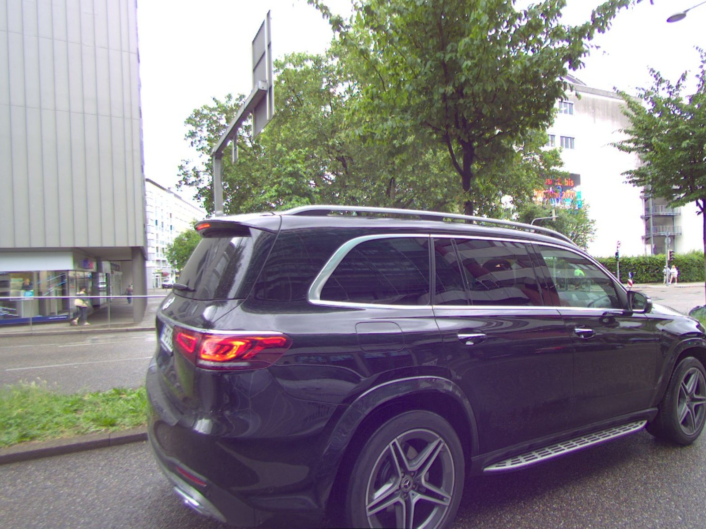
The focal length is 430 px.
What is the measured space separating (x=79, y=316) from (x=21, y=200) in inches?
266

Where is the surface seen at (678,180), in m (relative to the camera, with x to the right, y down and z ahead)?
(8.74, -2.18, 11.45)

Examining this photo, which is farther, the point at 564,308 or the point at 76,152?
the point at 76,152

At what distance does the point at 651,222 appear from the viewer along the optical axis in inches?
2698

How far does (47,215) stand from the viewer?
64.9ft

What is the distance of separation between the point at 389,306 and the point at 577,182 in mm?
65468

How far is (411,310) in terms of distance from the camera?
2571 millimetres

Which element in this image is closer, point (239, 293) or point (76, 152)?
point (239, 293)

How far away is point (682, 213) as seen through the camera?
64.2 meters

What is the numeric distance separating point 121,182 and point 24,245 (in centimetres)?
482

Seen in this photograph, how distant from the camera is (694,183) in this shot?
11005 mm

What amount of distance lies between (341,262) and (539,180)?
113 feet

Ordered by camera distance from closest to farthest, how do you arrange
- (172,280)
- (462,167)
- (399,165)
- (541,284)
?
(172,280) → (541,284) → (399,165) → (462,167)

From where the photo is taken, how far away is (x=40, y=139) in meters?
19.7

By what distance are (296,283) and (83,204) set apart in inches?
869

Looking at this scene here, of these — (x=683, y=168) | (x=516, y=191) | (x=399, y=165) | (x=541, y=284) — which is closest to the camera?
(x=541, y=284)

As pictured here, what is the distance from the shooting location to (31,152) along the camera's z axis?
64.2 feet

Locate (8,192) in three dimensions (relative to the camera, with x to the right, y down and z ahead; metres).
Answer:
(-14.84, -2.98, 19.16)

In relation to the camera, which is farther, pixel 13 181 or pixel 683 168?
pixel 13 181

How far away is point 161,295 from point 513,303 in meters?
2.17

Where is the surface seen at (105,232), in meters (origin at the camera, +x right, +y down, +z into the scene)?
(-11.62, -1.43, 20.76)

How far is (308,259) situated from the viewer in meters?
2.29

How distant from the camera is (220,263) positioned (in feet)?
7.11
